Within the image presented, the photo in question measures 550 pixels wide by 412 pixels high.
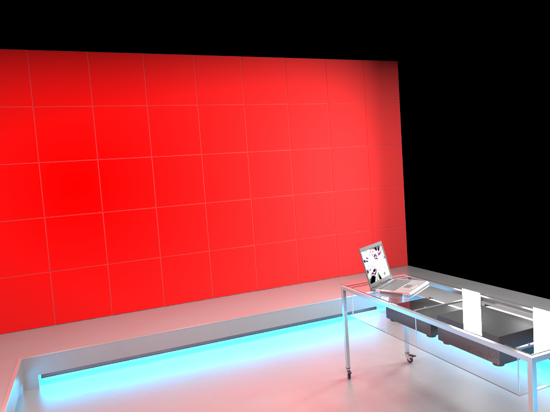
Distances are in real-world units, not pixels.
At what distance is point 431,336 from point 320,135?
3051 mm

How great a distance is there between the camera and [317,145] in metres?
5.37

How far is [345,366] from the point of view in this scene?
3640 millimetres

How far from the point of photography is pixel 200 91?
483 centimetres

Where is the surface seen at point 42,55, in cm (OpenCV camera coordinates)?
(-209, -135, 427)

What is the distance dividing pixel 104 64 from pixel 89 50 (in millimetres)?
169

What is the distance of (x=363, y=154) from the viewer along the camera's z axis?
221 inches

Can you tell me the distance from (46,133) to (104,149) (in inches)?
20.1

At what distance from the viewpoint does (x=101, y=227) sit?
452 centimetres

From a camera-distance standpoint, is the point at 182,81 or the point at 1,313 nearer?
the point at 1,313

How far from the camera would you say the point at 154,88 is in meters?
4.65

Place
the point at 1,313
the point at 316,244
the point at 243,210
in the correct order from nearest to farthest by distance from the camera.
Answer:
the point at 1,313, the point at 243,210, the point at 316,244

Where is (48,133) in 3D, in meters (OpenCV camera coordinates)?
(-2.05, -0.65, 4.31)

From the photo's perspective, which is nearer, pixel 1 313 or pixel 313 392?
pixel 313 392

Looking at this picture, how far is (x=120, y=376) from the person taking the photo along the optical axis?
3.74 m

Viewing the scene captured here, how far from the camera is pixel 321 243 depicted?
5.44 meters

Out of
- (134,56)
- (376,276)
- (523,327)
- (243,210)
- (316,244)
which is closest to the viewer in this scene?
(523,327)

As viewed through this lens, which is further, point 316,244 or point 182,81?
point 316,244

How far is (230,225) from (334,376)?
2.06 meters

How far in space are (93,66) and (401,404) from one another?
384cm

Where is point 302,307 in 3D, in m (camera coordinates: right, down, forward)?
(0.26, 0.95, 4.48)

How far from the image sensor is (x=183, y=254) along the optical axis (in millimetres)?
4832

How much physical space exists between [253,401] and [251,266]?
6.68ft
